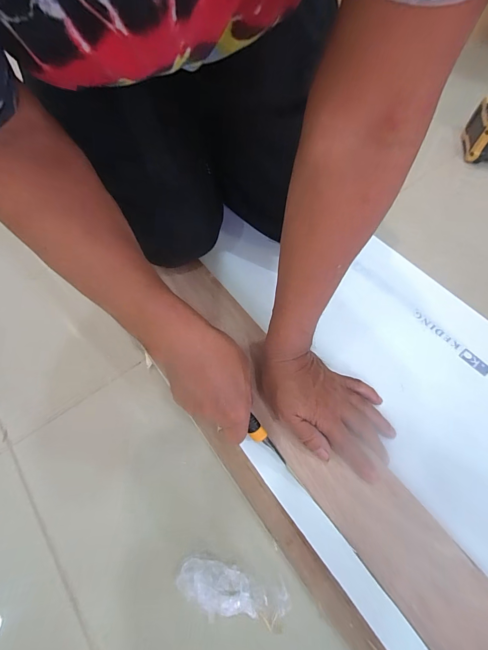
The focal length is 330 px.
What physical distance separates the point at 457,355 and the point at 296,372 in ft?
0.800

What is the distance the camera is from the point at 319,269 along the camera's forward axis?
0.914 ft

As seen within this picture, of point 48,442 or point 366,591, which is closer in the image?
point 366,591

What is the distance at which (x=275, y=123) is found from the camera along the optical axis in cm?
42.7

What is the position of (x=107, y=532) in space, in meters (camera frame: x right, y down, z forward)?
(-0.144, 0.219, 0.344)

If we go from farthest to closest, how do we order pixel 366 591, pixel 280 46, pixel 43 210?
pixel 280 46
pixel 366 591
pixel 43 210

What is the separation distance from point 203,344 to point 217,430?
0.142m

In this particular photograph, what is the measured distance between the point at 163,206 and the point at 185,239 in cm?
4.8

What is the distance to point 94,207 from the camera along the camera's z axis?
0.256m

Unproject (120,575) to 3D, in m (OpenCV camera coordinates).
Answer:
(-0.122, 0.248, 0.321)

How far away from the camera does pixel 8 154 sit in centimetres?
22.1

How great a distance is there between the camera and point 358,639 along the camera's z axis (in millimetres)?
290

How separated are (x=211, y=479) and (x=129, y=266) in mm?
253

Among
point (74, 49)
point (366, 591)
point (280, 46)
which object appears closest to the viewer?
point (74, 49)

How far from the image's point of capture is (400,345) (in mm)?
467

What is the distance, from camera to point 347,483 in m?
0.336

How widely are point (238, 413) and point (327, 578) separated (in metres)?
0.176

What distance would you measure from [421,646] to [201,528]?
209mm

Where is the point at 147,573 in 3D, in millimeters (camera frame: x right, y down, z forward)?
(-96, 246, 323)

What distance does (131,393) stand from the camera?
422mm

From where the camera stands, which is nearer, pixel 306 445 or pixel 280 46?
pixel 306 445

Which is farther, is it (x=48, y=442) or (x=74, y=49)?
(x=48, y=442)

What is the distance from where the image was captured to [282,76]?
401mm
